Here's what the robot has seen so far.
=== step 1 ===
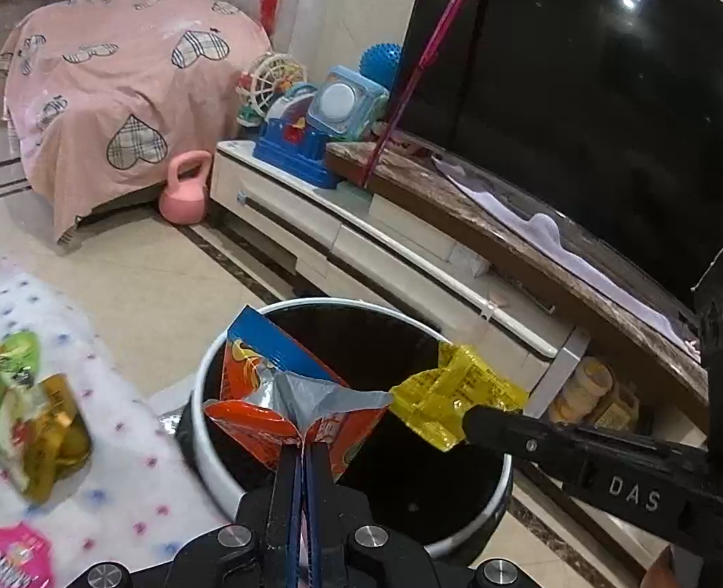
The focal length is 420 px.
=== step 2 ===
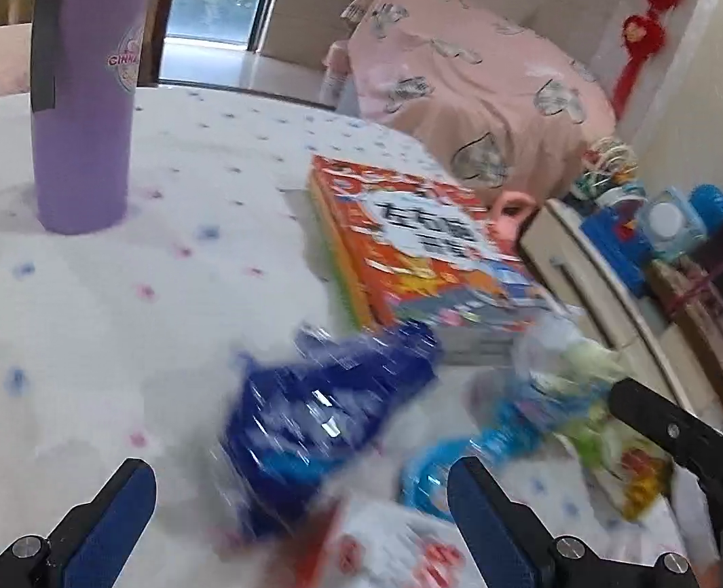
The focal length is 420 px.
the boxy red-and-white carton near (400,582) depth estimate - 11.5 centimetres.
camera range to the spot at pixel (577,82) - 129.8 centimetres.
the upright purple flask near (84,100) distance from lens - 15.7 centimetres.
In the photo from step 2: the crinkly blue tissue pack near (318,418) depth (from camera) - 13.2 centimetres.
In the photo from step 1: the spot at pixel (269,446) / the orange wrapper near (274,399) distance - 1.6 centimetres.
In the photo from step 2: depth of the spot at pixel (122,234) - 21.8 centimetres.
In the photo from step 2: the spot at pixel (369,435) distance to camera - 14.4 centimetres.
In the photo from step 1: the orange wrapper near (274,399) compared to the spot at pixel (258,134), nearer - The orange wrapper near (274,399).
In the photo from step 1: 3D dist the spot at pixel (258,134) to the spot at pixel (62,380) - 130.6 centimetres.
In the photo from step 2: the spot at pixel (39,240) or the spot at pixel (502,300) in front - The spot at pixel (39,240).
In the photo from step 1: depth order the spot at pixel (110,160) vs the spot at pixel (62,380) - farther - The spot at pixel (110,160).
